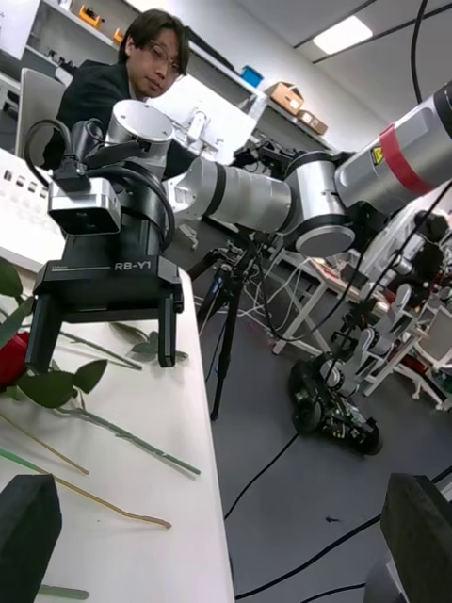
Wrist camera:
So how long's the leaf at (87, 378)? 4.2 cm
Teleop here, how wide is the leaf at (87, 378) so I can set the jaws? 2.7 cm
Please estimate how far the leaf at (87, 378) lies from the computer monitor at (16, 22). 287.2 cm
